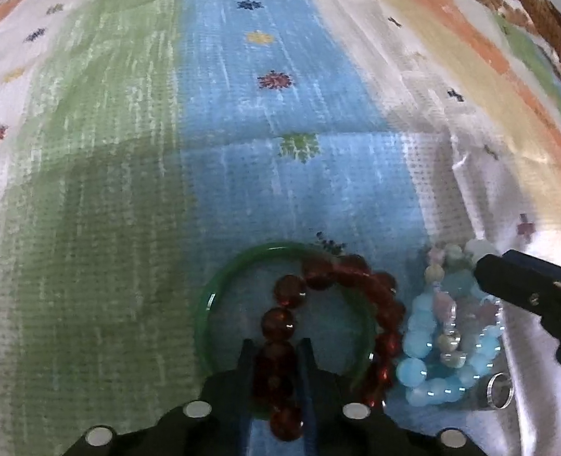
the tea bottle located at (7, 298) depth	Not in frame
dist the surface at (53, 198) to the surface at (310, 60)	0.18m
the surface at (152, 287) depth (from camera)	0.12m
